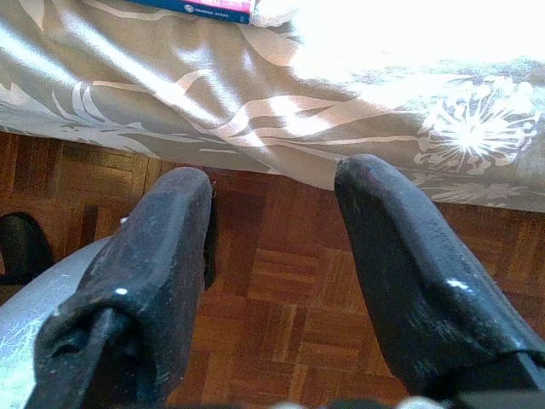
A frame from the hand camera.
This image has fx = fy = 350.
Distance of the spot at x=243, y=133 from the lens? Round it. 0.27m
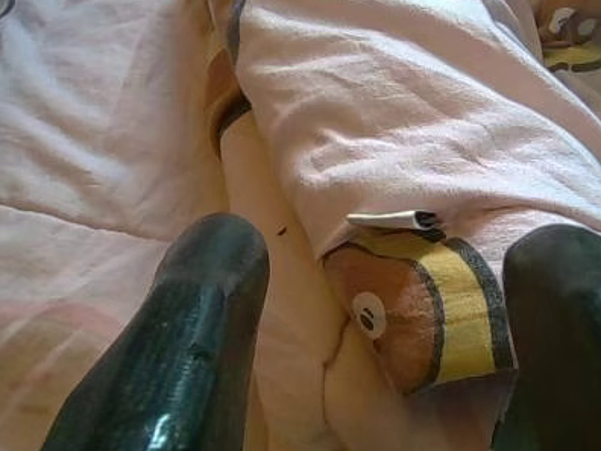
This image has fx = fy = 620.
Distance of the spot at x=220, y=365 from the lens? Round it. 0.07m
